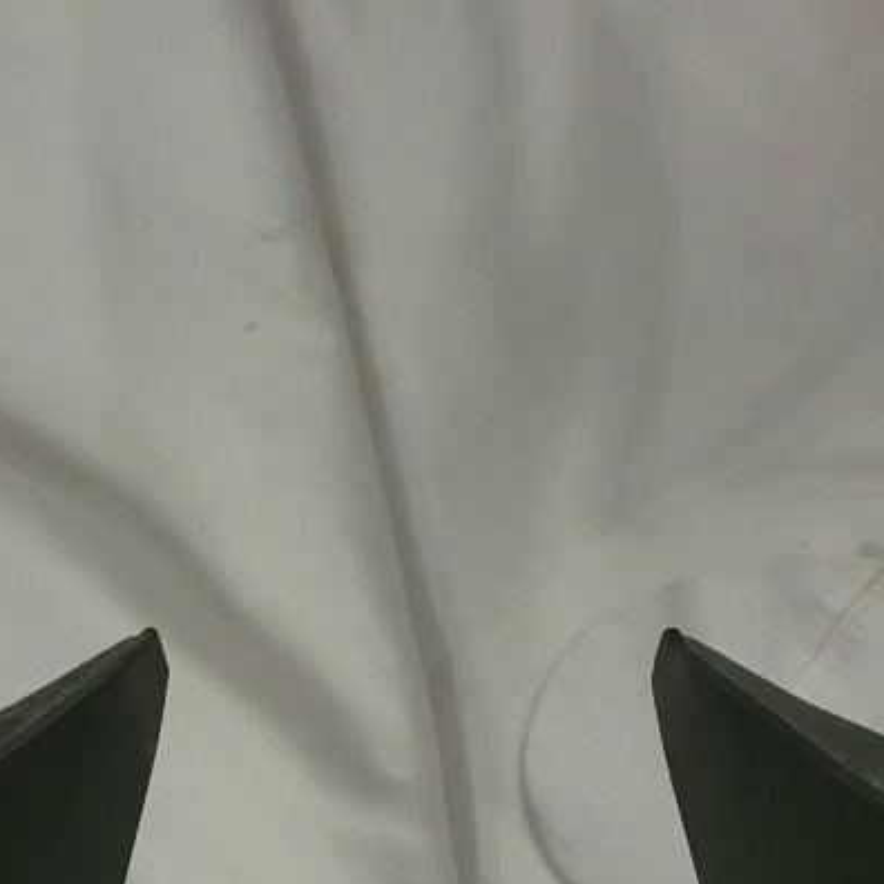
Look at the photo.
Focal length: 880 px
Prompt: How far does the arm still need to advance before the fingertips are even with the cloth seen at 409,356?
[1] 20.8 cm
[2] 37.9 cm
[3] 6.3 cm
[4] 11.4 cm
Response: [4] 11.4 cm

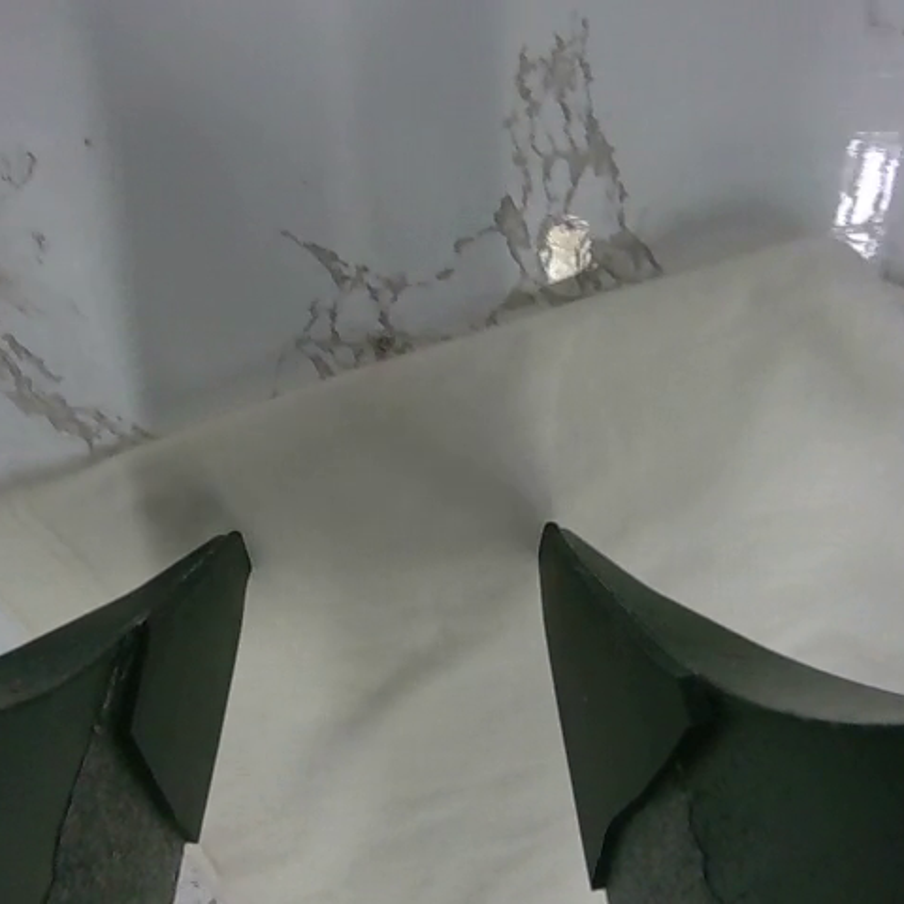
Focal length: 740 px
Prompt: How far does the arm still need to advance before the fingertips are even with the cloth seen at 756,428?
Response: 1.7 cm.

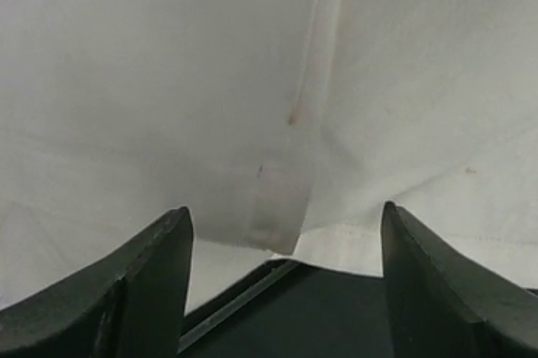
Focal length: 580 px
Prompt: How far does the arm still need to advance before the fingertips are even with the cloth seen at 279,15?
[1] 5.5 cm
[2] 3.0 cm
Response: [1] 5.5 cm

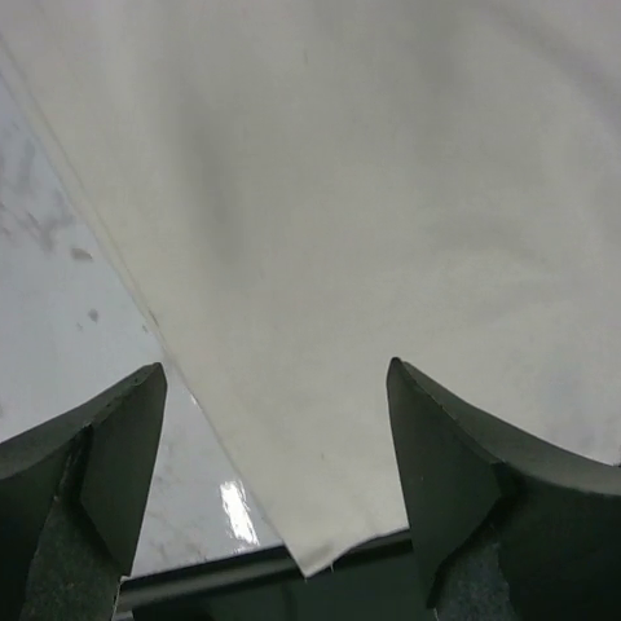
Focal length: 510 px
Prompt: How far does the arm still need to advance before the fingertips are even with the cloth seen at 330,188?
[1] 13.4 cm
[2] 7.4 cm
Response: [1] 13.4 cm

